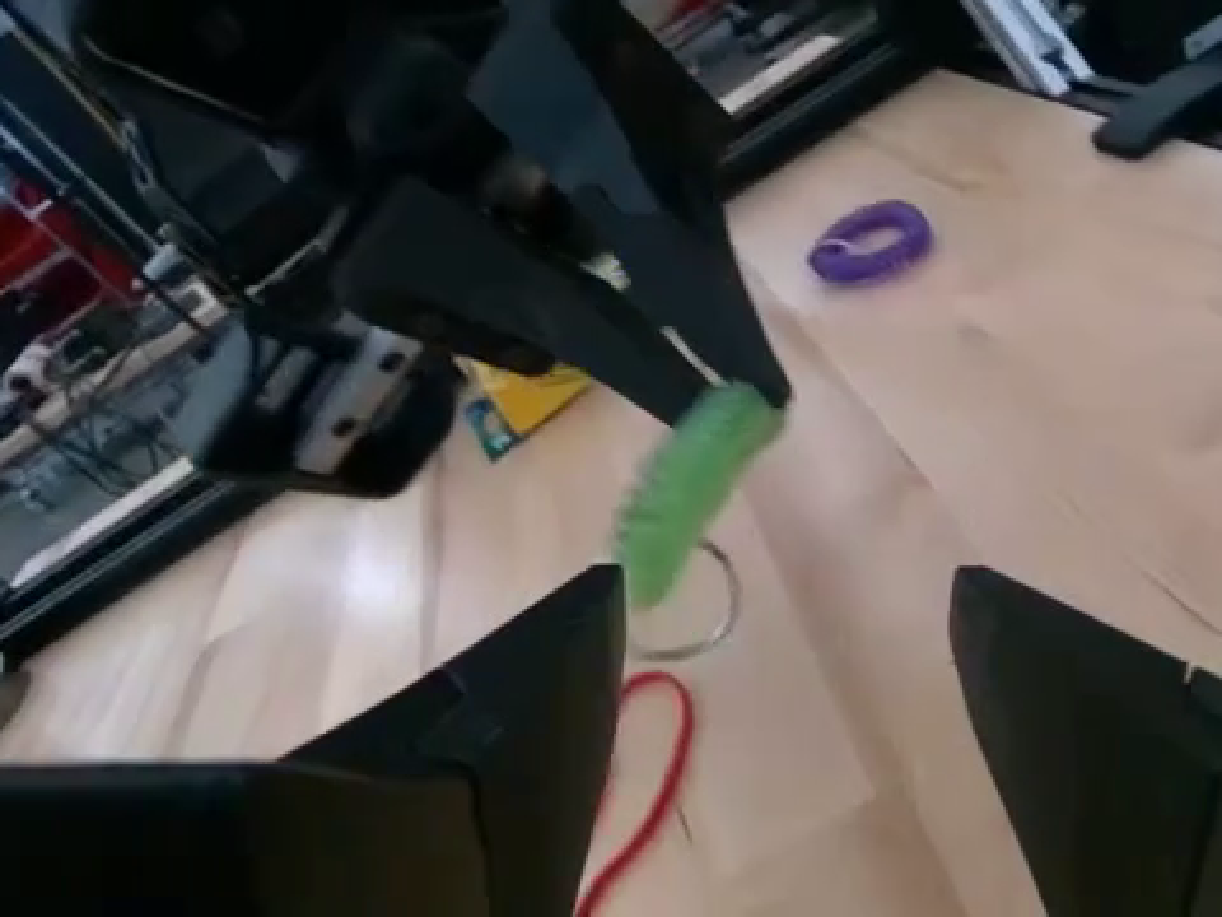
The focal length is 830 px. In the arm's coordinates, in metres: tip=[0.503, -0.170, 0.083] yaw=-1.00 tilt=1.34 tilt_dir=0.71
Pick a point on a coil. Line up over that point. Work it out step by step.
Coil: at (693, 485)
Spot straight below the gripper: (1011, 901)
Error right in the image: about -0.010 m
Error up in the image: about 0.020 m
Image right, in the arm's axes = (cos(yaw), sin(yaw)) = (cos(-1.00), sin(-1.00)) = (0.540, -0.841)
Image up, in the arm's axes = (-sin(yaw), cos(yaw)) = (0.841, 0.540)
Move = error right * image right + error up * image up = -0.010 * (0.540, -0.841) + 0.020 * (0.841, 0.540) = (0.011, 0.019) m
Goal = tip + move = (0.503, -0.170) + (0.011, 0.019) = (0.514, -0.151) m
Distance to move = sqrt(0.011^2 + 0.019^2) = 0.022 m
Lined up before the move (within 0.02 m)? 0.022 >= 0.02, so no
